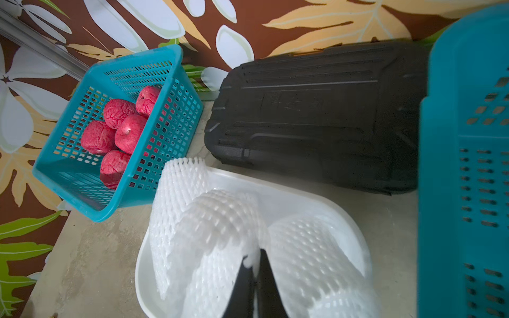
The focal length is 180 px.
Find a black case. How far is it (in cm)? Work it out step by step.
Position in the image: (317, 116)
Edge pixels: (308, 178), (322, 51)
Size in pixels = √((322 − 308)² + (178 − 51)²) = 128 px
Physical size ≈ 13.8 cm
Distance = focal length × physical size / size in pixels = 180 × 13.8 / 128 = 19.4 cm
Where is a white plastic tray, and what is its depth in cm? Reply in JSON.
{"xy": [283, 201], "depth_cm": 17.3}
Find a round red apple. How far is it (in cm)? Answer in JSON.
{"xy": [128, 134], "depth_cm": 32.3}
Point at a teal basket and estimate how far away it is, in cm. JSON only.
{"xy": [66, 167], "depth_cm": 40.4}
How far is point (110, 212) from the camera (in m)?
0.216
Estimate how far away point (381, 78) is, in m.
0.169
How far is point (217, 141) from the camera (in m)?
0.230
